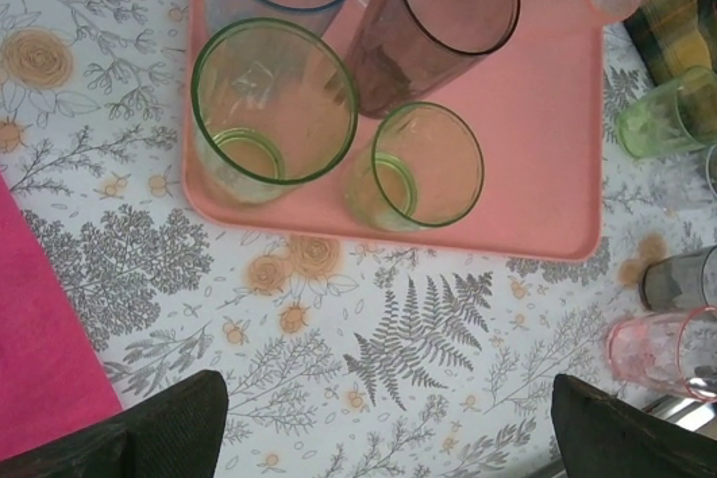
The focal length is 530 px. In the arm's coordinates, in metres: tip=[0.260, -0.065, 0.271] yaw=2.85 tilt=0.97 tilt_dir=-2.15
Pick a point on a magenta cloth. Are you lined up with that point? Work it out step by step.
Magenta cloth: pixel (10, 303)
Going straight down, the gripper lands at: (257, 357)
Gap right in the image ~ -0.153 m
Gap up in the image ~ 0.036 m
Image right, in the arm's axes = (cos(yaw), sin(yaw)) = (cos(2.85), sin(2.85)) = (-0.958, 0.287)
Image up, in the arm's axes = (-sin(yaw), cos(yaw)) = (-0.287, -0.958)
Move = gap right * image right + gap up * image up = -0.153 * (-0.958, 0.287) + 0.036 * (-0.287, -0.958) = (0.136, -0.078) m
Target = tip + move = (0.260, -0.065) + (0.136, -0.078) = (0.396, -0.143) m
Length of the move = sqrt(0.136**2 + (-0.078)**2) = 0.157 m
Lined up (within 0.02 m)? 0.157 >= 0.02, so no
